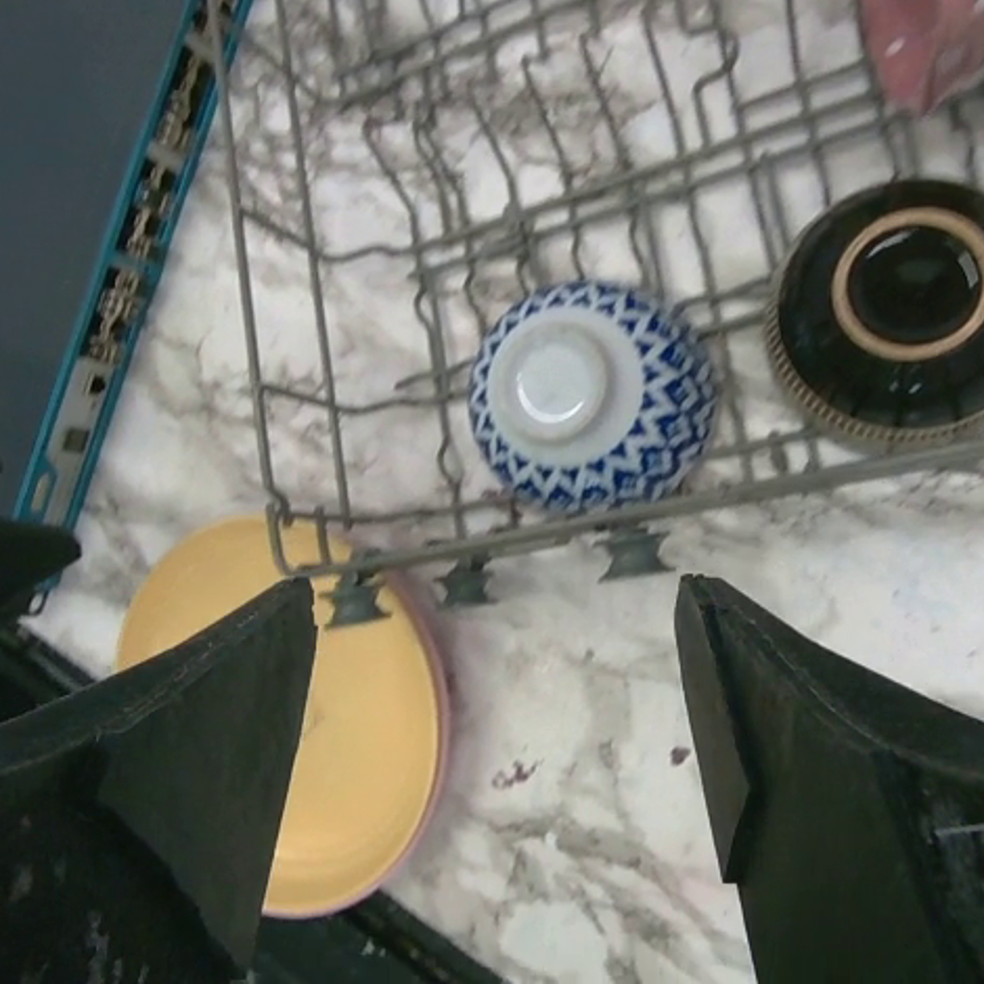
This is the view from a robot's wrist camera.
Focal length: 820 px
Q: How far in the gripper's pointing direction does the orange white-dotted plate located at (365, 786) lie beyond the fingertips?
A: approx. 7.4 cm
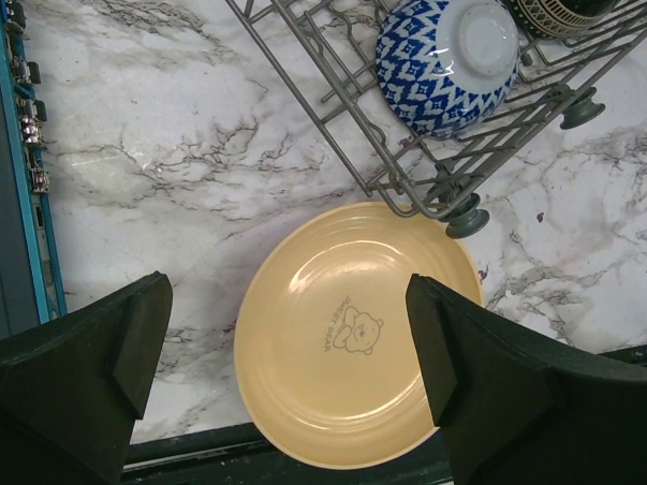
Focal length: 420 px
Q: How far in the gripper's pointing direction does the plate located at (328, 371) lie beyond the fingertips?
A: approx. 4.4 cm
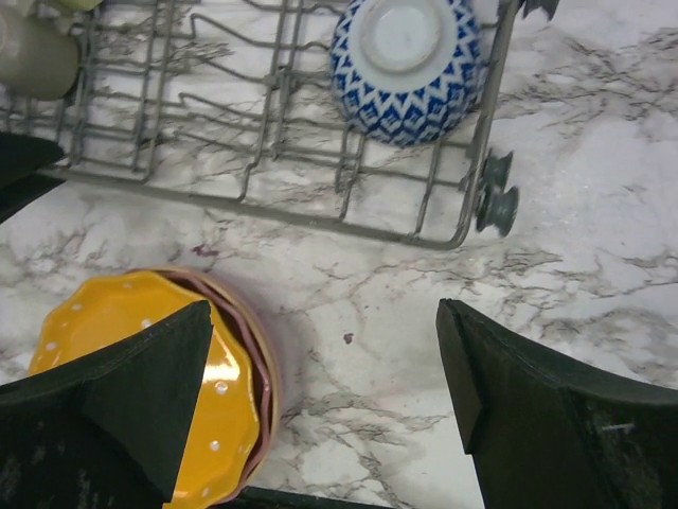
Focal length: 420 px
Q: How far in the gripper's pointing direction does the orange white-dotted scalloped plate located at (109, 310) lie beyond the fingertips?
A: approx. 9.9 cm
